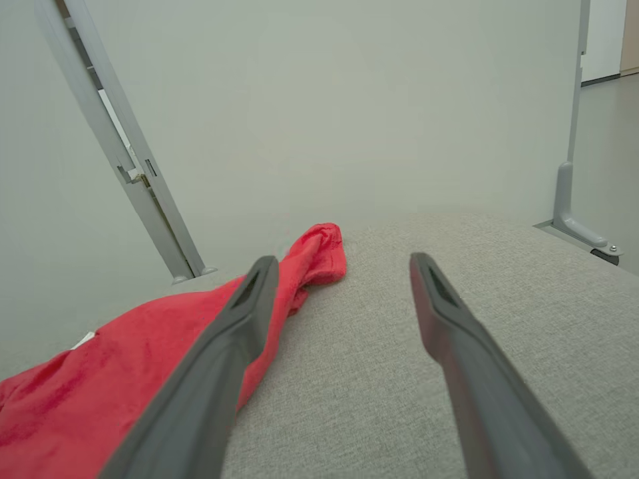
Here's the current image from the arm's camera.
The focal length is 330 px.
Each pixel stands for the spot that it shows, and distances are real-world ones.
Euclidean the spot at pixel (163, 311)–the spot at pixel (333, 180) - 51.5 cm
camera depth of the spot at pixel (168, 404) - 6.3 cm
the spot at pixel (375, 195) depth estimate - 77.1 cm
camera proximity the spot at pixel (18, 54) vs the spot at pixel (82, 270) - the spot at pixel (18, 54)
